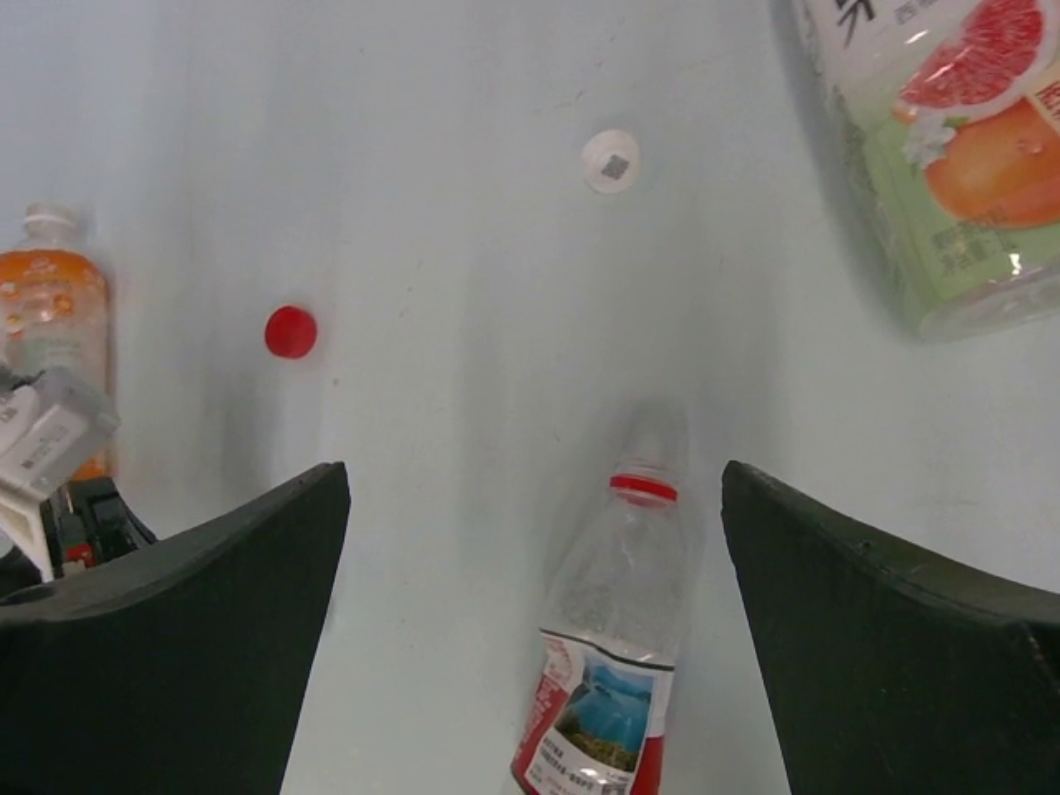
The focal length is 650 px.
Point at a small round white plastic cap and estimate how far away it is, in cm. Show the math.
Location: (608, 156)
Edge pixels: (611, 131), (611, 192)
Span in pixels = 192 - 131 = 61 px
True span ≈ 3.3 cm
Depth = focal length × true span / span in pixels = 650 × 3.3 / 61 = 35.2 cm
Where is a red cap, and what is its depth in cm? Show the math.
Location: (292, 327)
Edge pixels: (283, 356), (299, 309)
Span in pixels = √((299 - 283)² + (356 - 309)²) = 50 px
True span ≈ 3.0 cm
Depth = focal length × true span / span in pixels = 650 × 3.0 / 50 = 39.0 cm
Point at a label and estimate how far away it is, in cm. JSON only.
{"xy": [598, 713], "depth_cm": 24.5}
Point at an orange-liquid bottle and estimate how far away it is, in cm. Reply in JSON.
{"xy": [53, 290], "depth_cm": 43.2}
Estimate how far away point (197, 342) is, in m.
0.44
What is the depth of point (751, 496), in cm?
12.8
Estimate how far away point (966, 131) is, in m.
0.21
